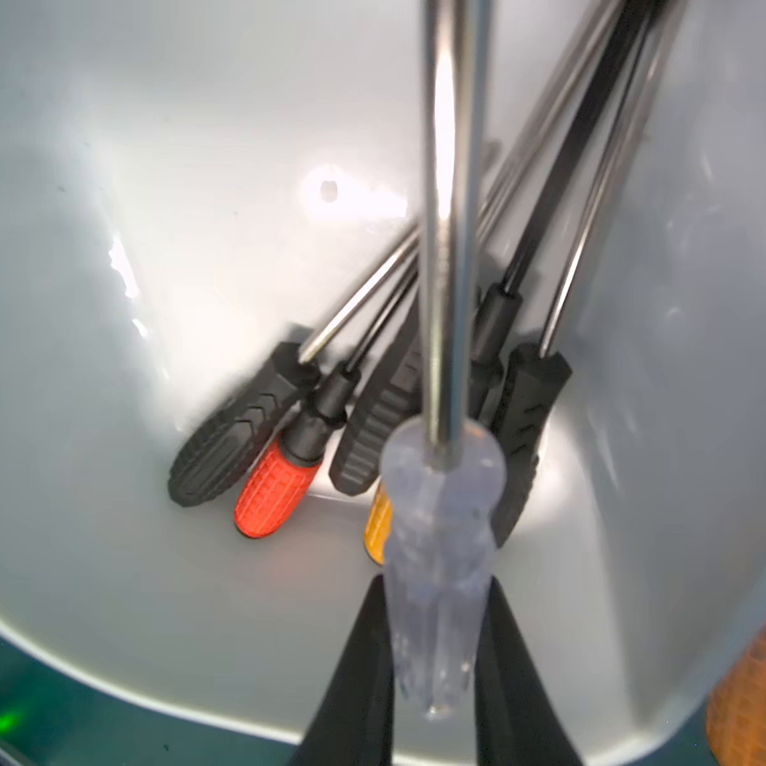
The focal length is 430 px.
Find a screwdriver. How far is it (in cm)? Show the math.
Pixel: (285, 472)
Opposite edges: (246, 535), (412, 263)
Size in pixels = sqrt((412 - 246)^2 + (535 - 263)^2) = 319 px
Physical size: about 10.2 cm
Distance = focal length * physical size / size in pixels = 430 * 10.2 / 319 = 13.7 cm
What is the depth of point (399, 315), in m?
0.13
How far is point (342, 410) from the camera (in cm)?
13.7
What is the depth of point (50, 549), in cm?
11.6
